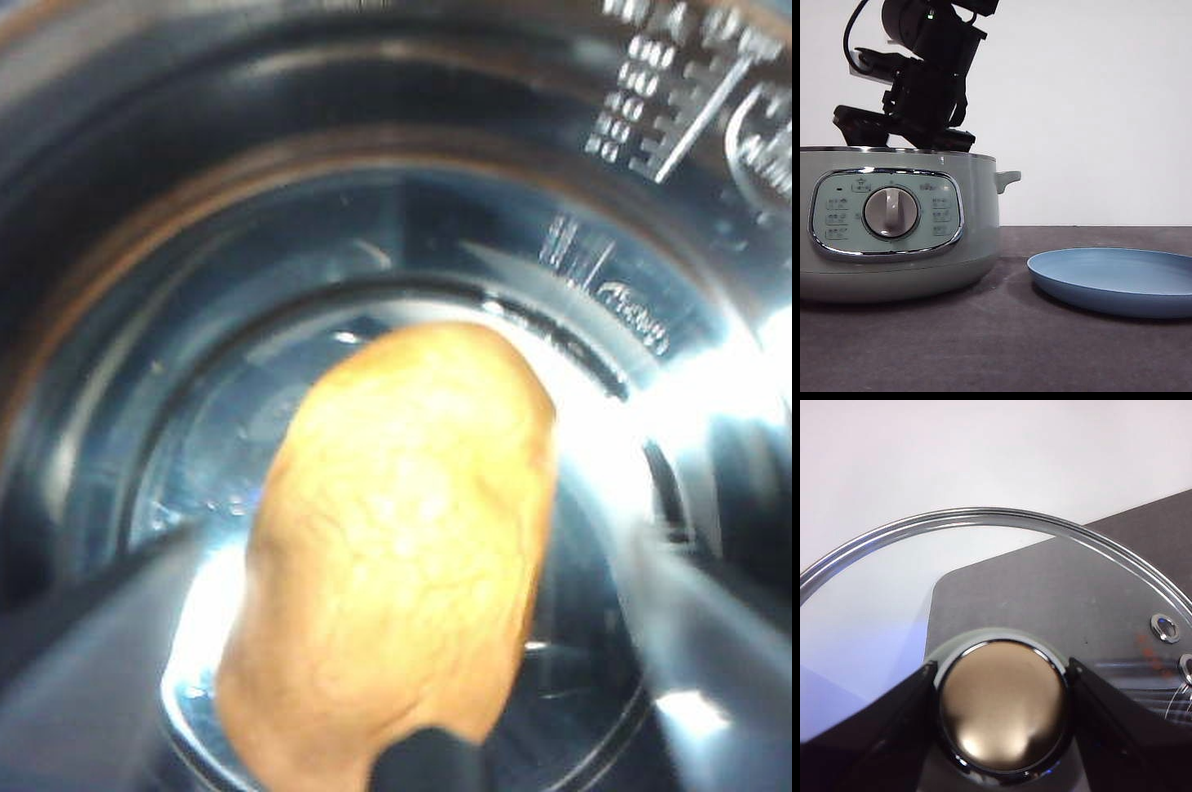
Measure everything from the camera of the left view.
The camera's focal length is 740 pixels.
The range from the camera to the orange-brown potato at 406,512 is 105 millimetres.
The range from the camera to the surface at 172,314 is 174 millimetres.
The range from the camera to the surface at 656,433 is 182 millimetres.
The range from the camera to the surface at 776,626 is 76 millimetres.
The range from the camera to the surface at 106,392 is 173 millimetres.
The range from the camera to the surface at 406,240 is 180 millimetres.
